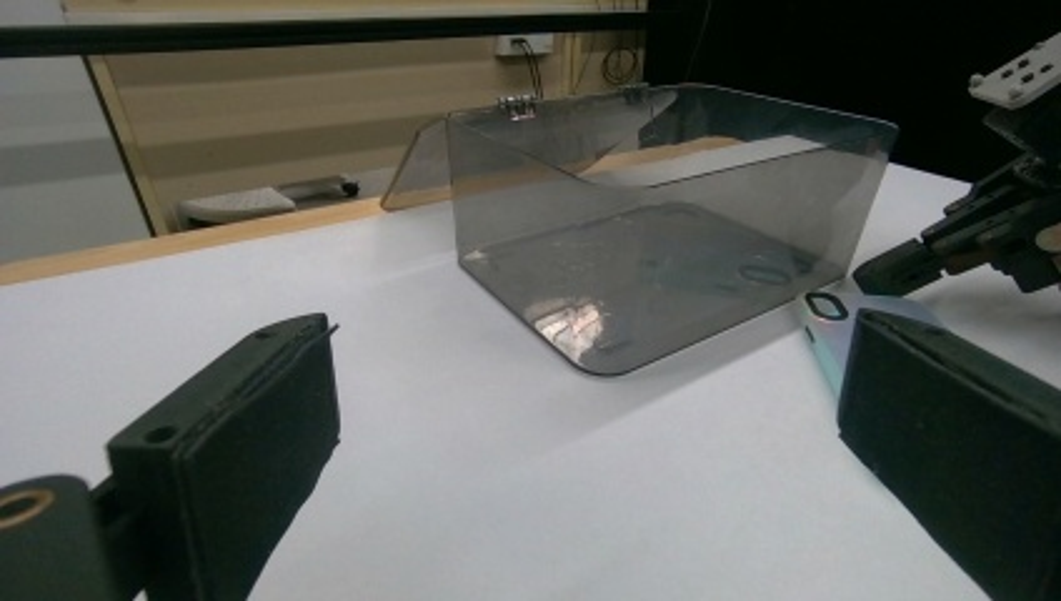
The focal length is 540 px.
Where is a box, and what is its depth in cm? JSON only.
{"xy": [661, 206], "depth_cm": 22.5}
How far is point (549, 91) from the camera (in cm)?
162.8
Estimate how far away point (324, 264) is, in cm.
36.7
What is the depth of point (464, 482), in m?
0.21
